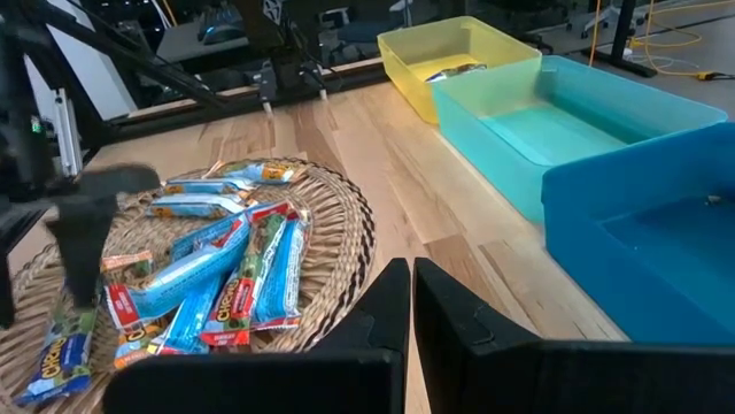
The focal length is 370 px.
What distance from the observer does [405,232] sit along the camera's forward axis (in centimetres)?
37.4

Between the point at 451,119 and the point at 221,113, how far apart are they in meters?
0.418

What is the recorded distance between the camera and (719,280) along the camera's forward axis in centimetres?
27.4

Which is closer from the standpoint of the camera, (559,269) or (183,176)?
(559,269)

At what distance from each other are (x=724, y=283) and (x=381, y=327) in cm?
33.5

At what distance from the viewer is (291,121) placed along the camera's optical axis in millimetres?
652

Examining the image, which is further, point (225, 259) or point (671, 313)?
point (225, 259)

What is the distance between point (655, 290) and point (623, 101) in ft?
0.998

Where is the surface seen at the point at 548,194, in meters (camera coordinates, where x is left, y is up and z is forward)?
(-0.145, 0.009, 0.292)

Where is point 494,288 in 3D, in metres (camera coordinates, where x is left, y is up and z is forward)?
(-0.106, -0.066, 0.301)

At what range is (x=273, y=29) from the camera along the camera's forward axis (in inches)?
22.77

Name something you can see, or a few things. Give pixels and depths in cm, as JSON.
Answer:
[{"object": "dozen Granola Bars", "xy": [218, 282], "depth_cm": 31.5}]

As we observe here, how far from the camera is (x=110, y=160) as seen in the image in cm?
59.9

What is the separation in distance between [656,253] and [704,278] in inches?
1.35

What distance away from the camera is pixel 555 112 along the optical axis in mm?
519

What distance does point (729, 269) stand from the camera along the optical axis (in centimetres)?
28.0

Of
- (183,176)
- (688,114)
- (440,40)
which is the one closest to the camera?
(688,114)

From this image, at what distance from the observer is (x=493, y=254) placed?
1.085 ft
